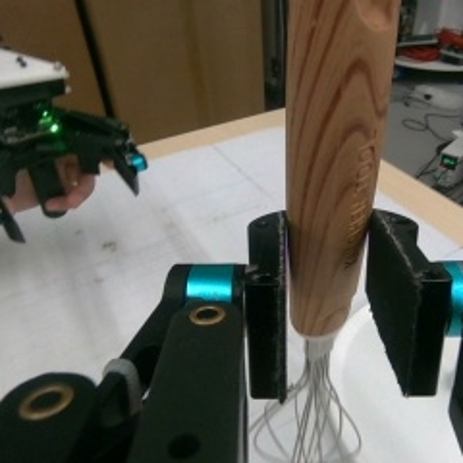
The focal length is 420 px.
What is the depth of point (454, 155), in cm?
169.3
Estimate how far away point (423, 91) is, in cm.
261.0
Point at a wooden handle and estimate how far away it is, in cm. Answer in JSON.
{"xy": [340, 29], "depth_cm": 7.5}
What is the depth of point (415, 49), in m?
2.717
